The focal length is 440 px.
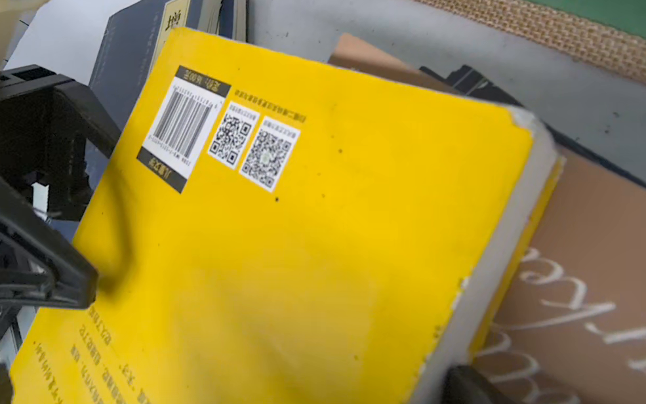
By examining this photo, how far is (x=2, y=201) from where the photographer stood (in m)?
0.13

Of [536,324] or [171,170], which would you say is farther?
[171,170]

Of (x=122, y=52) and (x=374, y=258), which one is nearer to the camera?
(x=374, y=258)

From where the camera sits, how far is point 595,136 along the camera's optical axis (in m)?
0.18

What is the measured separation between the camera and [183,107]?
5.97 inches

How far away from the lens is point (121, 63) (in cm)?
29.7

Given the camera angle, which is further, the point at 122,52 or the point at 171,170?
the point at 122,52

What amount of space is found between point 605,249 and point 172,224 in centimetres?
10.9

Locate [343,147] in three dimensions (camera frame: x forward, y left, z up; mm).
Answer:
(116, -4, 14)

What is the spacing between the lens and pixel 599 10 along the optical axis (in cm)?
18.1

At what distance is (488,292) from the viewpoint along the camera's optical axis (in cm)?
10.0

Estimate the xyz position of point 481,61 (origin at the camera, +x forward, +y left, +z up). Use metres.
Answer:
(0.209, -0.067, 0.059)

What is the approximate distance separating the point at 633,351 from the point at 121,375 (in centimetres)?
12.3

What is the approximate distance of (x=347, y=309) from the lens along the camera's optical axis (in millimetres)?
104

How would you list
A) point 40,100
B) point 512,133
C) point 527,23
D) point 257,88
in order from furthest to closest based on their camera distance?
point 527,23 > point 40,100 > point 257,88 > point 512,133

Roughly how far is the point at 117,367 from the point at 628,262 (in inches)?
5.11

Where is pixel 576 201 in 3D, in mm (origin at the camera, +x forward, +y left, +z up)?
(105, -50, 1)

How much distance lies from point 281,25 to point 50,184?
0.17 meters

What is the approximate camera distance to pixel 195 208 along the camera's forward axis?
0.450ft

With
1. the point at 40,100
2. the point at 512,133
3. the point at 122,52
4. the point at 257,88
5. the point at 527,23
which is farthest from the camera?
the point at 122,52

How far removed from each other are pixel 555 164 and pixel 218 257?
3.31 inches

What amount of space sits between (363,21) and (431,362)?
19.2 centimetres

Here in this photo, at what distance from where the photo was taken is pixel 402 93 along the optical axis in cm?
11.1
